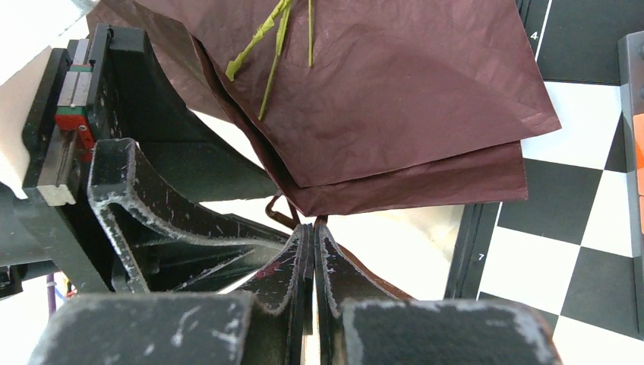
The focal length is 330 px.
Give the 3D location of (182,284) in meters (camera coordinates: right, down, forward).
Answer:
(-0.062, 0.045, 0.146)

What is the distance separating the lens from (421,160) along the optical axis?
0.506 ft

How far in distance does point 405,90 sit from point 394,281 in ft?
0.386

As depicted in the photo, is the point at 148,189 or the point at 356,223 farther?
the point at 356,223

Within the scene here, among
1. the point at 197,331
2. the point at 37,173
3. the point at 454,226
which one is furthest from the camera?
the point at 454,226

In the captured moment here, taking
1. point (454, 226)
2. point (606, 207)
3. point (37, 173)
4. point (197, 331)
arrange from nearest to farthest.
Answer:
1. point (197, 331)
2. point (37, 173)
3. point (606, 207)
4. point (454, 226)

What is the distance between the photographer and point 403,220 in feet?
0.666

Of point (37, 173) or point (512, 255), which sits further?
point (512, 255)

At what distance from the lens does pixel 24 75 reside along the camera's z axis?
3.58 inches

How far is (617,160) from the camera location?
139 mm

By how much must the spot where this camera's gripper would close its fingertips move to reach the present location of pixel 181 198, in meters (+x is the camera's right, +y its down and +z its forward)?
(-0.048, -0.016, -0.029)

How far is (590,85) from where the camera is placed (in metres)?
0.140

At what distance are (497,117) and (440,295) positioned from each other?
11.0cm

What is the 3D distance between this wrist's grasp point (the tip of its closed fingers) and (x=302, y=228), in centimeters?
1.7

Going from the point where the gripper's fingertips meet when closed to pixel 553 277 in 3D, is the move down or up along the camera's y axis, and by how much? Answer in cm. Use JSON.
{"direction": "down", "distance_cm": 2.4}

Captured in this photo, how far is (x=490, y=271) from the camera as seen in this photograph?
0.544 ft

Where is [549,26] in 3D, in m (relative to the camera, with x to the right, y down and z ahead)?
(0.101, -0.071, 0.145)

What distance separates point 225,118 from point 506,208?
0.197 m

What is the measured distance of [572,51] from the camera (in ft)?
0.466

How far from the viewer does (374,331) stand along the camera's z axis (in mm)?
31

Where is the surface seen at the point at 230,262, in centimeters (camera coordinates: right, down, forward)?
(-4.5, 3.9, 16.3)

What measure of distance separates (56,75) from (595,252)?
0.729ft

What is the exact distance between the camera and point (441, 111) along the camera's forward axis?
15.6 centimetres

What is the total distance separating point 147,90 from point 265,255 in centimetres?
9.6

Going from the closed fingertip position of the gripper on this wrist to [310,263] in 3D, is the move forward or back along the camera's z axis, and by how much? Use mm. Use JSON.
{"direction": "back", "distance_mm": 51}

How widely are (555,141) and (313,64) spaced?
141mm
